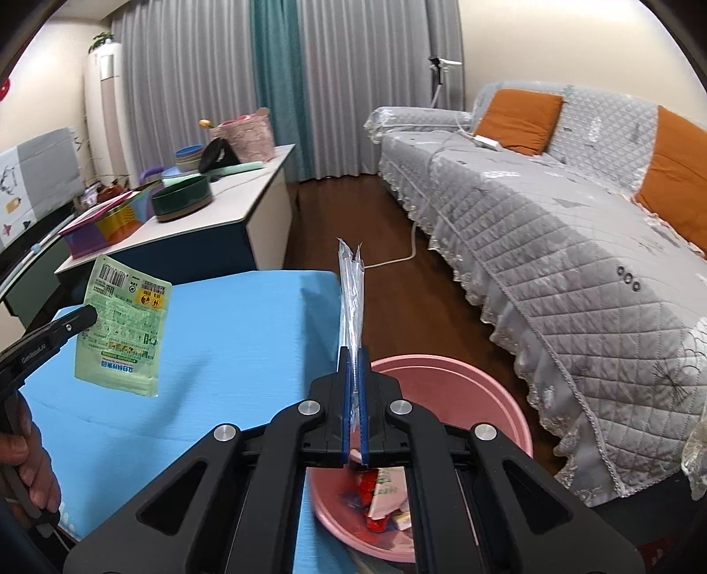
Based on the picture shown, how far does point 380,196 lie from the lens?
1.702 m

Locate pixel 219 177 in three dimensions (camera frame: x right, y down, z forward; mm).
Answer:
(-426, -359, 737)

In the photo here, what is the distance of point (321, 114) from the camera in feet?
5.925

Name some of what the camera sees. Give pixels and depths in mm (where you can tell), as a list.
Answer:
- round pink plastic bowl [446,388]: 330 mm
- blurry trash [382,498]: 301 mm
- pink basin [487,397]: 289 mm
- clear wrapper [351,292]

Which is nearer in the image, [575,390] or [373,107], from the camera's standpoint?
[575,390]

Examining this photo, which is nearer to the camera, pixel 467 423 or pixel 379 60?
pixel 467 423

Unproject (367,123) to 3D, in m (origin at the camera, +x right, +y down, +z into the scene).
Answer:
(0.093, -1.097, 1.554)

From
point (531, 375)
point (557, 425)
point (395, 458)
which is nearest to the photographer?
point (395, 458)

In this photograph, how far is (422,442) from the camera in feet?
0.203

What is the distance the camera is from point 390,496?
1.013 ft

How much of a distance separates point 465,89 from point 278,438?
2.565 meters

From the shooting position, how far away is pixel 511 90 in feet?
3.211

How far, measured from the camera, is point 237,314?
0.364 metres

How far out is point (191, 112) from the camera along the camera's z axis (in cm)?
156.9

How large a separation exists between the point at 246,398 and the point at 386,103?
2278 millimetres

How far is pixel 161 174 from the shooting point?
2.561ft

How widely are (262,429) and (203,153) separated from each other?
949 millimetres

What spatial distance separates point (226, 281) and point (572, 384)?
0.635 metres
